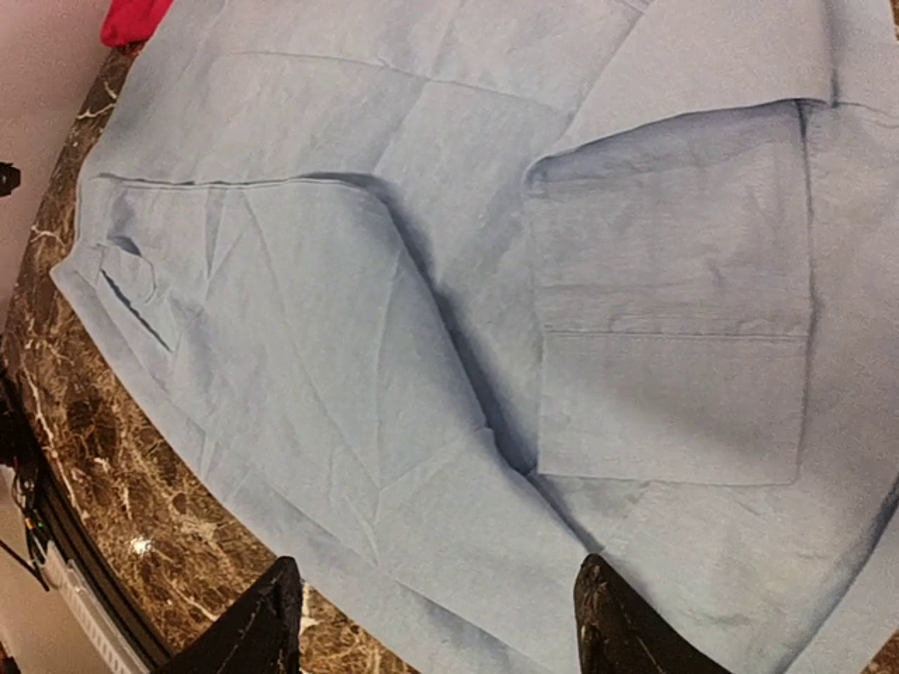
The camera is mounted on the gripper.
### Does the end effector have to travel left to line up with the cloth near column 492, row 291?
No.

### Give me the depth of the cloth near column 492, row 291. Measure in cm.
20.9 cm.

